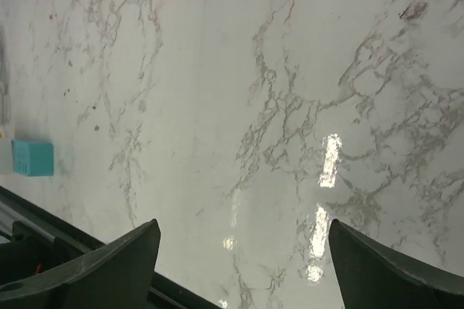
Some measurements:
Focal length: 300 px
- Identify whether the teal block at (32, 157) is left or right of the gripper in the image.
- Left!
- How far does the hand have to reach forward to get level with the teal block at (32, 157)?
- About 22.5 cm along the axis.
